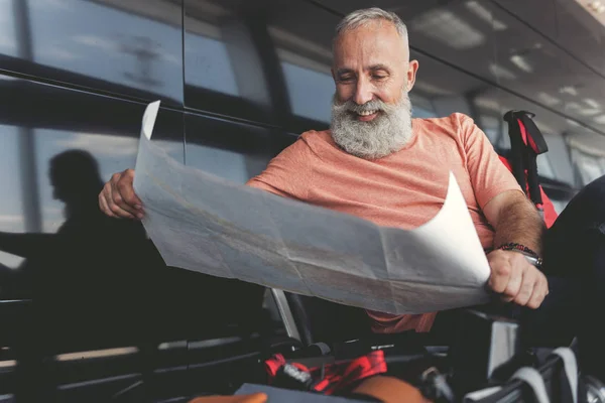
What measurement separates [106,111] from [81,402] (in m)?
0.83

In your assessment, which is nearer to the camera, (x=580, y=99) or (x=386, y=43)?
(x=386, y=43)

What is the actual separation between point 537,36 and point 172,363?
3.95 m

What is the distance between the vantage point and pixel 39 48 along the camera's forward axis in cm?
144

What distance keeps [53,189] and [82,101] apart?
0.28 m

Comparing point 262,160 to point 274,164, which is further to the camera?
point 262,160

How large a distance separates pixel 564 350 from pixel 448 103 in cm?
279

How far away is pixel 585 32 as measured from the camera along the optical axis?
196 inches

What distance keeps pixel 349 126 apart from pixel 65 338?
3.16ft

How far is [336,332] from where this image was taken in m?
1.22

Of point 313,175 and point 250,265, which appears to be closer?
point 250,265

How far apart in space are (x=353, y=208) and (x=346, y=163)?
0.17 metres

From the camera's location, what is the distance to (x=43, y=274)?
1397mm

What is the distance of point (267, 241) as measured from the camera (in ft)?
2.31

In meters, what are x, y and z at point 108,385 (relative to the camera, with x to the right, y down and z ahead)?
(-0.53, 0.50, 1.43)

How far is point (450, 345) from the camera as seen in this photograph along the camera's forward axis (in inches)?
27.3

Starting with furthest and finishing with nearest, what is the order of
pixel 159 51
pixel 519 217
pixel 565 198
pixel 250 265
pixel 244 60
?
1. pixel 565 198
2. pixel 244 60
3. pixel 159 51
4. pixel 519 217
5. pixel 250 265

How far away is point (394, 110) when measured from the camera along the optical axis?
1.47 meters

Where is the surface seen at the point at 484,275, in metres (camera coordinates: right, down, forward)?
(0.23, 0.09, 0.66)

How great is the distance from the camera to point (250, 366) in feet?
2.79

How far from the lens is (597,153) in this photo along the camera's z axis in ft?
17.6

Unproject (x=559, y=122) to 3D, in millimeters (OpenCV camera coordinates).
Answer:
(2290, -706, 4660)

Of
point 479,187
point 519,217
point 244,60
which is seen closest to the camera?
point 519,217
